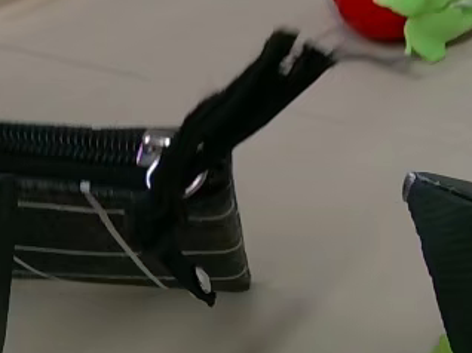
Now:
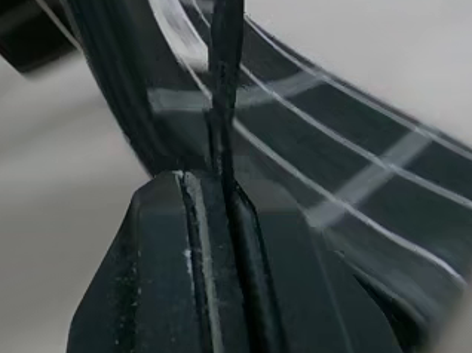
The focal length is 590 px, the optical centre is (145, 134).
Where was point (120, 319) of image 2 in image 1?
on the gripper
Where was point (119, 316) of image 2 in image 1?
on the gripper
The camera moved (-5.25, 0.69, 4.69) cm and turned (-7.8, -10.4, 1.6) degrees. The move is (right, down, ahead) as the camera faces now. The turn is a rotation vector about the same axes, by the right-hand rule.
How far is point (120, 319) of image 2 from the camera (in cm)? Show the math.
In image 1: it moves with the camera, so can't triangulate
Depth ≈ 6.2 cm
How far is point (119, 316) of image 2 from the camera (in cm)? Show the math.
In image 1: it moves with the camera, so can't triangulate
Depth ≈ 6.2 cm
